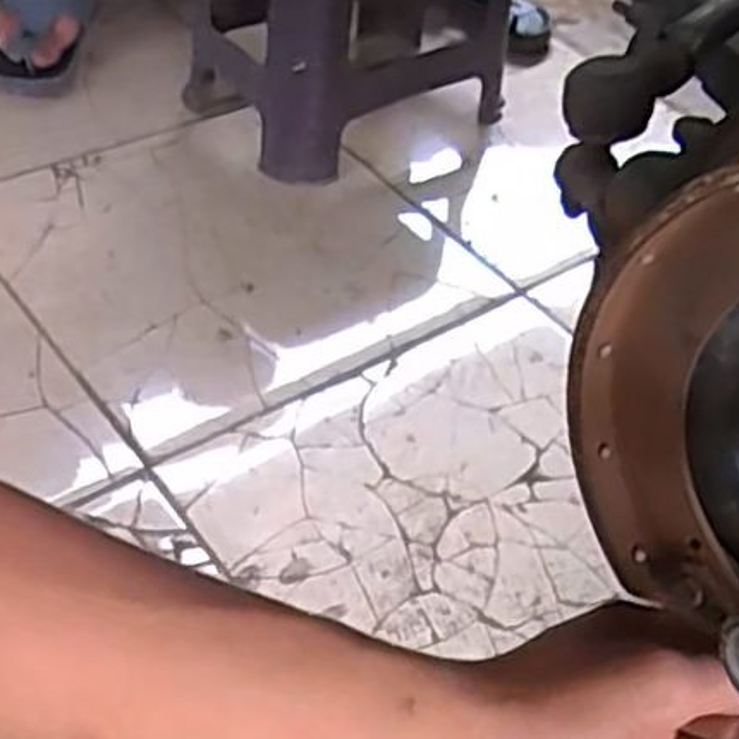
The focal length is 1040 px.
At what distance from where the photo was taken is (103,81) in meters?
1.182

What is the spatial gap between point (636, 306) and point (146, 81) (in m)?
0.950

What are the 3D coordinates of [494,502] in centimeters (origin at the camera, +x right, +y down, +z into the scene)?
(9.8, 10.6, 81.7)

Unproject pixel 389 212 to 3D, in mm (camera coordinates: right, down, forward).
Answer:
(19, -156, 1039)

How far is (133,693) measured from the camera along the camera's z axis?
29.8cm

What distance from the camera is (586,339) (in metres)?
0.378

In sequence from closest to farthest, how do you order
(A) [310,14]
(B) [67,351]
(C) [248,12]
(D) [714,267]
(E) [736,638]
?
(E) [736,638] → (D) [714,267] → (B) [67,351] → (A) [310,14] → (C) [248,12]

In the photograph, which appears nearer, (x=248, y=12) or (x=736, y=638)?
(x=736, y=638)

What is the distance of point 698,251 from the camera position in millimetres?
337

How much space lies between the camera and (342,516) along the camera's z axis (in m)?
0.797

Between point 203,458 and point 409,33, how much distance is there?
0.686 m

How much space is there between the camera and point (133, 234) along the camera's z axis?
1001mm

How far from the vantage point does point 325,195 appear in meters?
1.066

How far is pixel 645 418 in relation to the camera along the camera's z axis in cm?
39.4

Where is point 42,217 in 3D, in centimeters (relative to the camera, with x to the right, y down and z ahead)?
(-32.1, -14.9, 101.3)

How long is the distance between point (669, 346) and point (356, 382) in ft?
1.771

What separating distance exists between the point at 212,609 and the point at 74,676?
0.143 ft

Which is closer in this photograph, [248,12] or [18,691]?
[18,691]

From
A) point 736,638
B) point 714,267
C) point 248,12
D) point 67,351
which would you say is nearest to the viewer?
point 736,638

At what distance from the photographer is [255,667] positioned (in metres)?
0.304

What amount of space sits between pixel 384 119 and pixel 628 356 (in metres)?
0.814

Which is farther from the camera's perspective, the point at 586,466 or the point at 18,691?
the point at 586,466
